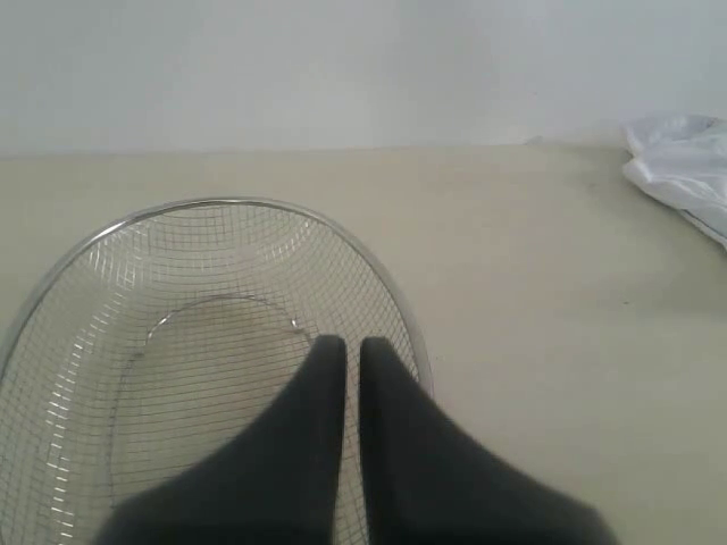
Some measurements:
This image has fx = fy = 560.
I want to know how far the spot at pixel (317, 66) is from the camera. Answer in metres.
0.618 metres
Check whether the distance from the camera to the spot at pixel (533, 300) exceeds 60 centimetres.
Nope
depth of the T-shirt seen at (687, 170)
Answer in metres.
0.622 metres
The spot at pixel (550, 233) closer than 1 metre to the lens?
Yep
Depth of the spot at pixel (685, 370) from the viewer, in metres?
0.389 metres
